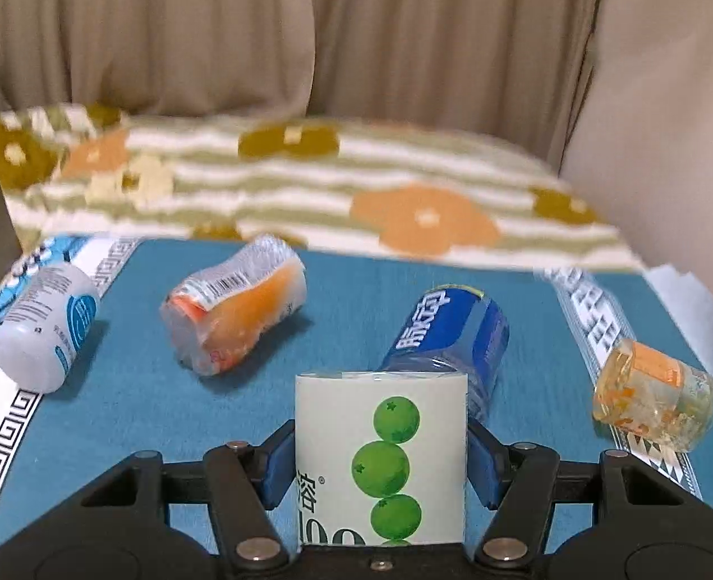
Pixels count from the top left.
Operator: Report the depth value at the point at (450, 337). [mm] Answer in a sentence.
Robot: It's roughly 219 millimetres from the lens.
Operator: Which of the floral blanket at (335, 179) and the orange crumpled cup at (237, 309) is at the greater distance from the camera? Answer in a sentence.
Robot: The floral blanket is more distant.
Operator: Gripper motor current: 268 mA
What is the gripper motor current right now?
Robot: 268 mA
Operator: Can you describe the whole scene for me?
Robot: A black gripper holds a white container with green circles on it above a blue cloth with patterned borders. Several other containers lie on the cloth, including a white one, a blue one and two with orange on them. Behind them are a striped, flowered fabric and brownish curtains.
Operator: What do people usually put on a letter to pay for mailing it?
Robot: A postage stamp
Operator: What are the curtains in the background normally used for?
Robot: Curtains are normally used to cover a window, blocking light and giving privacy.
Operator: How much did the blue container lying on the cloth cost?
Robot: I can't tell from the photo what it cost.
